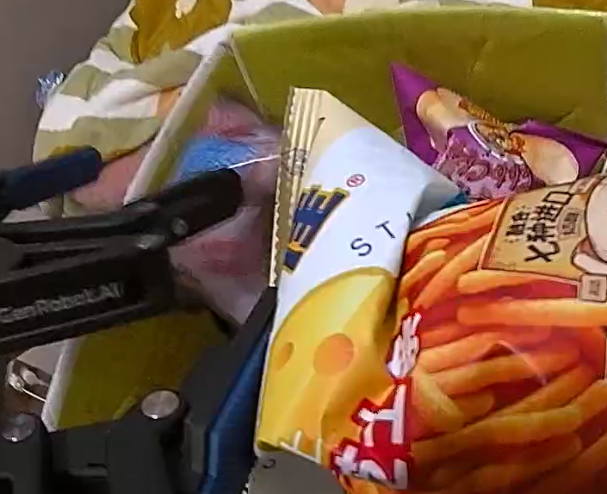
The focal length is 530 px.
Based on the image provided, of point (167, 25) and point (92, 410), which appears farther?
point (167, 25)

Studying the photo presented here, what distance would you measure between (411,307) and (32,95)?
1.197m

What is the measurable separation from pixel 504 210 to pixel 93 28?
122.3 cm

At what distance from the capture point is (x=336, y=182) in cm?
10.2

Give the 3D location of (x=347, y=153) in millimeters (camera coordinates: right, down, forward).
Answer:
(9, -19, 105)

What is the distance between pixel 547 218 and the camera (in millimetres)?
77

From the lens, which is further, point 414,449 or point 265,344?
point 265,344

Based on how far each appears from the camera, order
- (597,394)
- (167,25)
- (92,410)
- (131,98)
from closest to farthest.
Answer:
(597,394)
(92,410)
(131,98)
(167,25)

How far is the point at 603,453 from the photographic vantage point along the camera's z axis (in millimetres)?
62

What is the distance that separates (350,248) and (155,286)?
6.4cm

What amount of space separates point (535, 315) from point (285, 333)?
43mm

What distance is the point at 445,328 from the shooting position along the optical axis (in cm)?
7.4

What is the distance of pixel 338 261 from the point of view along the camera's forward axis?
9.2 cm

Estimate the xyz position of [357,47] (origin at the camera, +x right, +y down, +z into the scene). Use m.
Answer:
(0.029, -0.117, 0.297)

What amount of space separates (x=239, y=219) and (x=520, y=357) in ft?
0.498

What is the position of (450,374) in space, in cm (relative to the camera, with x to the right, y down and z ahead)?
(2.0, 1.8, 7.0)

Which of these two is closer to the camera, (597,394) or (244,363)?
(597,394)

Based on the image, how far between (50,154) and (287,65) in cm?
70.4

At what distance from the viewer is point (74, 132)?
83.7 centimetres

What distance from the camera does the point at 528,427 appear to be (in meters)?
0.064

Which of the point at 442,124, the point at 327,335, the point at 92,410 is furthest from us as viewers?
the point at 92,410

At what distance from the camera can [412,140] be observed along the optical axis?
27.0cm

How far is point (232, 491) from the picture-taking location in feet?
0.267
